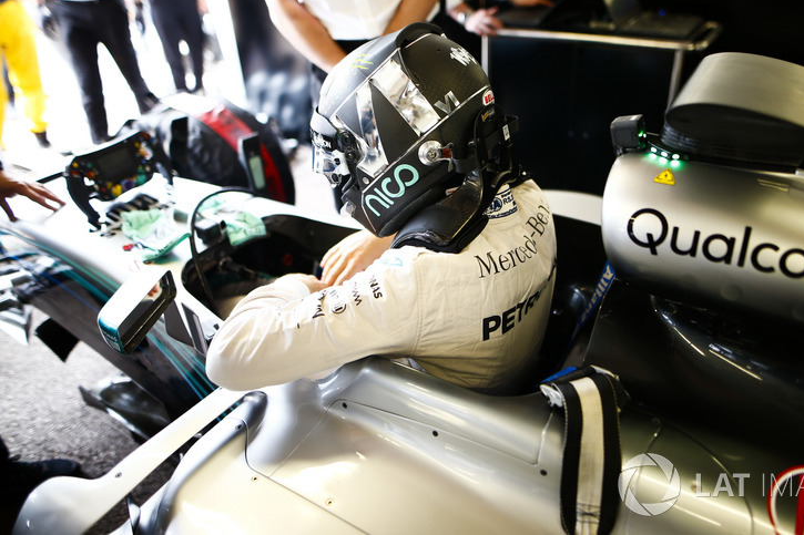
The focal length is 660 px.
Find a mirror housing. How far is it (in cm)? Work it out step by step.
Position in the image: (135, 309)
Edge pixels: (108, 345), (168, 270)
Span in the image = √((168 − 108)² + (345 − 270)²) = 96 px
True span ≈ 13.8 cm
Depth = focal length × true span / span in the image = 660 × 13.8 / 96 = 94.9 cm
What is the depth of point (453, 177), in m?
0.921
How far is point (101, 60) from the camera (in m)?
1.618
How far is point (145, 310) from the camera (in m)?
0.959
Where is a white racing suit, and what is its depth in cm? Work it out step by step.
Position in the image: (409, 310)
Edge pixels: (206, 360), (552, 274)
Span in the image = √((552 − 206)² + (360 − 274)²) = 357 px
True span ≈ 45.0 cm
Depth = focal length × true span / span in the image = 660 × 45.0 / 357 = 83.2 cm
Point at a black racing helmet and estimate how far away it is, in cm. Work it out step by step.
Position in the image: (404, 125)
Edge pixels: (348, 214), (455, 43)
Span in the image = √((455 − 348)² + (214 − 43)²) = 202 px
True span ≈ 27.9 cm
Depth = focal length × true span / span in the image = 660 × 27.9 / 202 = 91.2 cm
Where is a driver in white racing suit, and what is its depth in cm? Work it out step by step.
Position in the image: (429, 226)
Edge pixels: (366, 356), (466, 53)
Span in the image = √((466 − 366)² + (356 − 53)²) = 319 px
True span ≈ 43.1 cm
Depth = focal length × true span / span in the image = 660 × 43.1 / 319 = 89.2 cm
